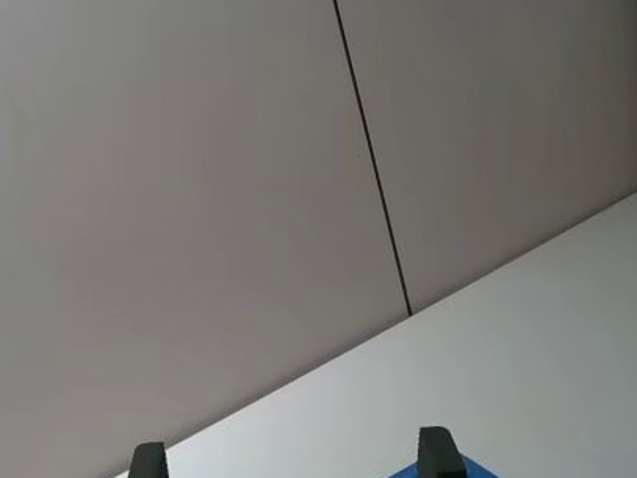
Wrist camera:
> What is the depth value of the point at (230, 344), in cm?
54.6 cm
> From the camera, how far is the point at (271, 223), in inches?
21.8 in
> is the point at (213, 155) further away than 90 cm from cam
No
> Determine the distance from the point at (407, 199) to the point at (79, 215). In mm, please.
327 mm
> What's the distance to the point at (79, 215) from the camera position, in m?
0.458 m
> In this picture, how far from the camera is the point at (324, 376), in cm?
58.8 cm
